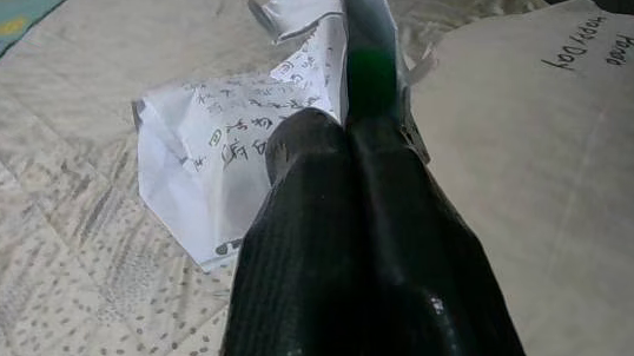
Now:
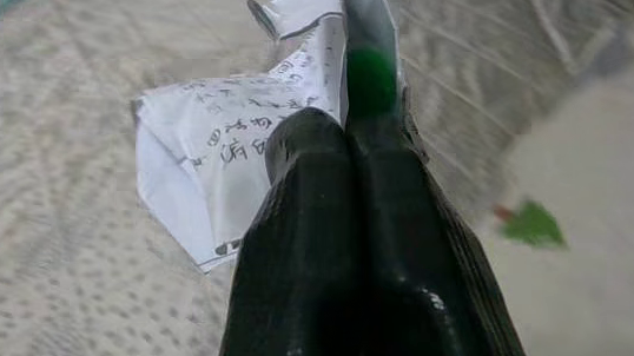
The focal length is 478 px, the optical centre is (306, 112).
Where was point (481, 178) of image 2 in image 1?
hidden
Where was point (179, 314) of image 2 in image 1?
[109, 352]
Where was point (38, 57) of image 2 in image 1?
out of view
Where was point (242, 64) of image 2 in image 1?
hidden
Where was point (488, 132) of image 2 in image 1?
hidden
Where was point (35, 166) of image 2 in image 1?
out of view
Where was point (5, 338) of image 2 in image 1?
out of view
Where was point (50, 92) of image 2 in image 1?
out of view
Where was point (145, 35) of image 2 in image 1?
[59, 130]
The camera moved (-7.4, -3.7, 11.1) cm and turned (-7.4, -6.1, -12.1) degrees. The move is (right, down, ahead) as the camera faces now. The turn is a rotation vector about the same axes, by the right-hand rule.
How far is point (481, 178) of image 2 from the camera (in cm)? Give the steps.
Same point in image 1: hidden, so can't triangulate
Depth: about 50.3 cm
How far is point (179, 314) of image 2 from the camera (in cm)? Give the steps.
Same point in image 1: (109, 352)
Lens distortion: small
Without the rotation = (109, 352) rotated by (7.4, 6.1, 12.1) degrees = (138, 235)
Disparity in y = 235 - 314 = -79 px
Pixels from centre = 235 - 112 = 123 px
Depth = (focal length * move down - pixels from centre * move ahead) / disparity = (478 * (-3.7) - 123 * 11.1) / (-79) = (-1768.6 - 1365.3) / (-79) = -3133.9 / (-79) = 39.7 cm
